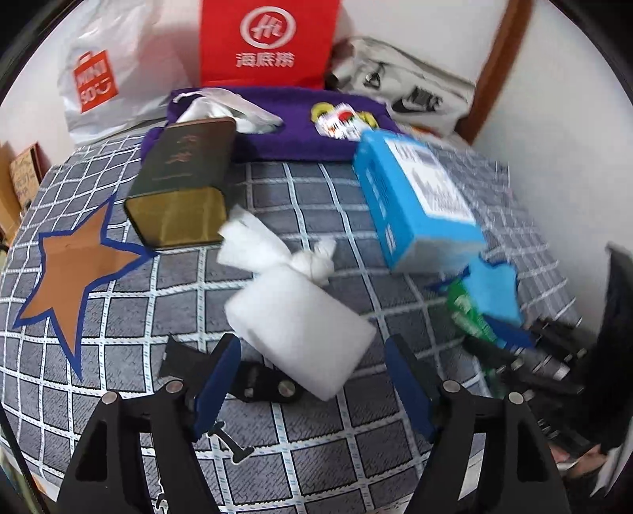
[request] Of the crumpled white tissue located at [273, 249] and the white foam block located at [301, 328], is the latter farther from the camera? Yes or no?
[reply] No.
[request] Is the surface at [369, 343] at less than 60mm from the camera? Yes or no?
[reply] No.
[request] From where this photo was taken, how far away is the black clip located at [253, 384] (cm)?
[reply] 13.7cm or so.
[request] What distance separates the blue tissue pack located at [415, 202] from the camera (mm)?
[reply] About 173mm.
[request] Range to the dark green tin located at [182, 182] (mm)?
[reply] Maybe 136mm.
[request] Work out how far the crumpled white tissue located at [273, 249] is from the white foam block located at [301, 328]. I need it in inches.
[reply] Straight line: 2.5in.
